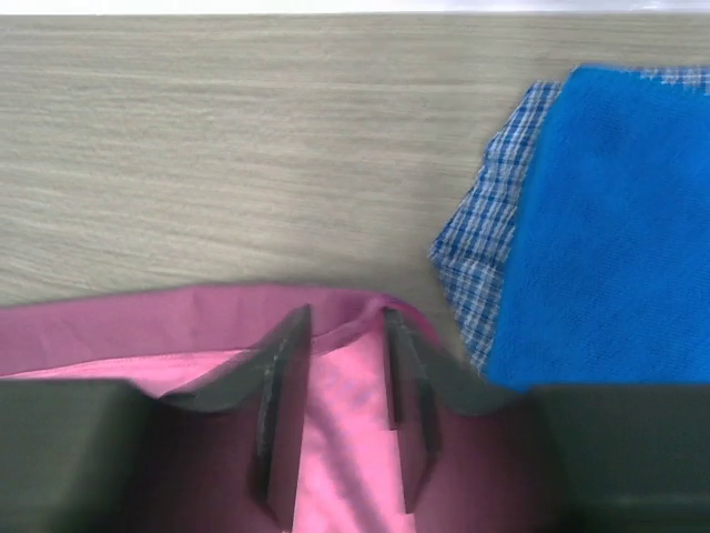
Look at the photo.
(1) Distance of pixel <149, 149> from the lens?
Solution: Around 0.269 m
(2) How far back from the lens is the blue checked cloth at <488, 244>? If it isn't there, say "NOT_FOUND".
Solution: Around 0.192 m
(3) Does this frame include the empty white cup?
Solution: No
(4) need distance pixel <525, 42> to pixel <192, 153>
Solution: Around 0.189 m
